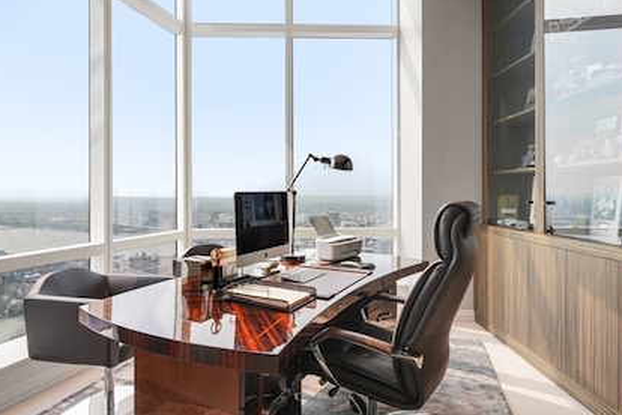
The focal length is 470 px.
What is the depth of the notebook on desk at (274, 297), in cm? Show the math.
Opposite edges: (224, 290), (310, 302)
Real size ≈ 35.4 cm
Size in pixels = sqrt((310 - 224)^2 + (302 - 290)^2) = 87 px
Distance from the camera = focal length * real size / size in pixels = 470 * 35.4 / 87 = 191.2 cm
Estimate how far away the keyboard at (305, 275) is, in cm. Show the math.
Opposite edges: (281, 273), (321, 275)
Real size ≈ 20.9 cm
Size in pixels = sqrt((321 - 281)^2 + (275 - 273)^2) = 40 px
Distance from the camera = focal length * real size / size in pixels = 470 * 20.9 / 40 = 245.6 cm
